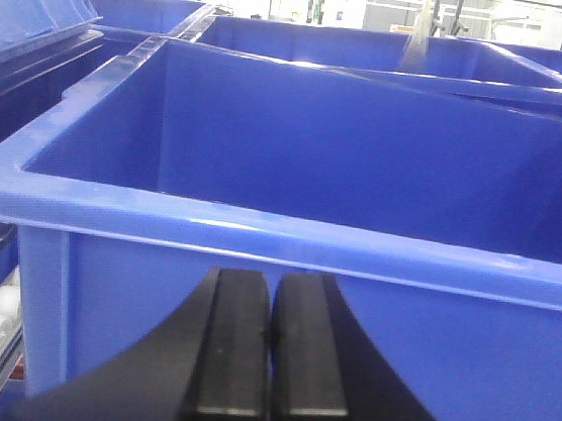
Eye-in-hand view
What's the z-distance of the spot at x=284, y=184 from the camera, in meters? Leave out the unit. 0.550
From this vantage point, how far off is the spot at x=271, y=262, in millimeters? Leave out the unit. 197
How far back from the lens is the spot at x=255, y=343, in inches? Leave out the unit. 3.5
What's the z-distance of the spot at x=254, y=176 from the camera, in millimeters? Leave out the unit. 548
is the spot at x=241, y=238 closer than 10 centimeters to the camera no
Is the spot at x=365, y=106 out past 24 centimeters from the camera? yes
